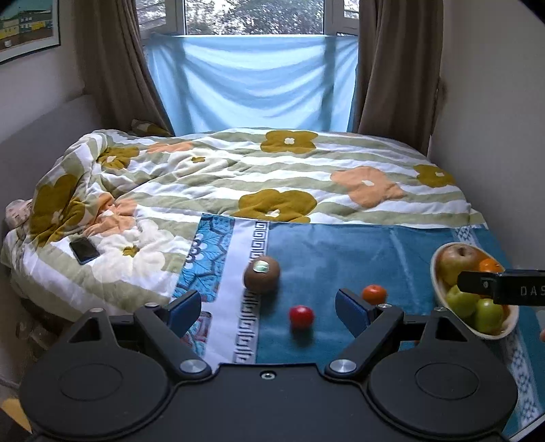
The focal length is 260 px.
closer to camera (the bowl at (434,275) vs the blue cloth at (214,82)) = bowl
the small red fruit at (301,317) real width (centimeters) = 3.2
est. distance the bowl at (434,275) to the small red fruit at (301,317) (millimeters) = 216
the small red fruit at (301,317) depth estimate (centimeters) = 30.6
